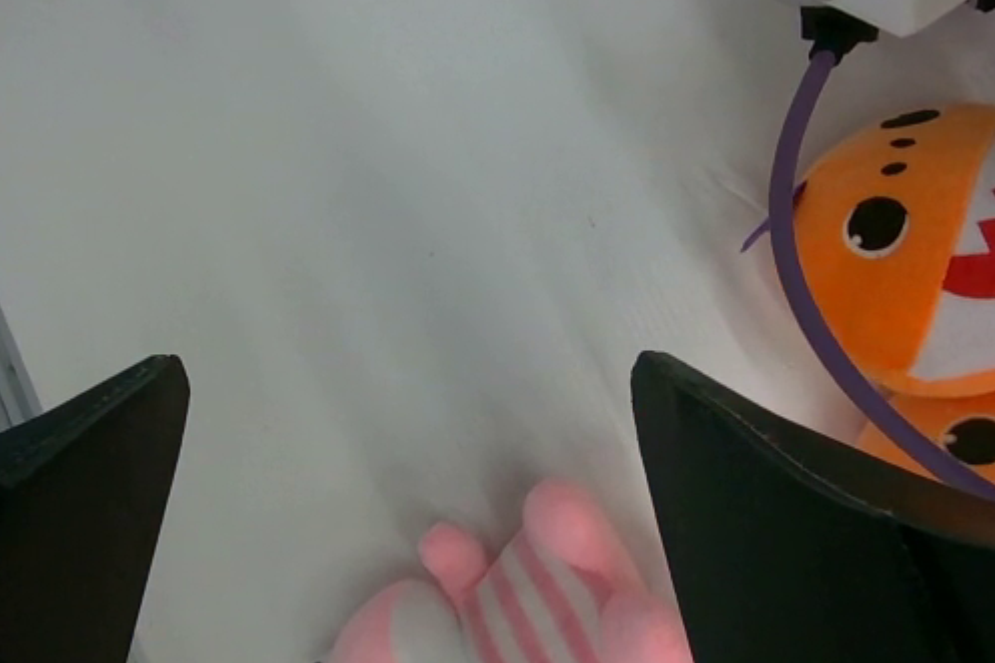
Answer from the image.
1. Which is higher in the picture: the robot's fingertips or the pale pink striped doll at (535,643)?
The robot's fingertips.
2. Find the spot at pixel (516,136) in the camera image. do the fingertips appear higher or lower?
Lower.
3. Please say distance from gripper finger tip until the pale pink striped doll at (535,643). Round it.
Around 24 cm.
